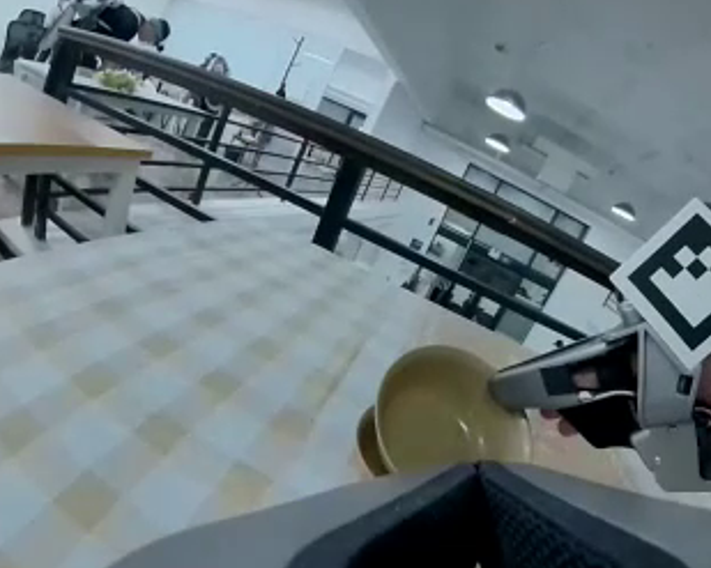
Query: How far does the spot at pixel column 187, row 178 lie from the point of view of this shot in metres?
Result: 2.74 m
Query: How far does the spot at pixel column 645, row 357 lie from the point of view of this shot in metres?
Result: 0.14 m
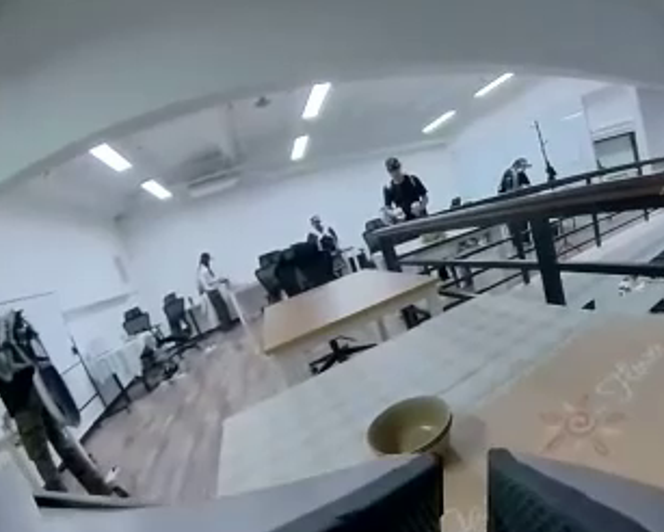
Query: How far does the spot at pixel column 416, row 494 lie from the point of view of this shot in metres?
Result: 0.08 m
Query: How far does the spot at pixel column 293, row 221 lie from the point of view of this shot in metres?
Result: 5.83 m
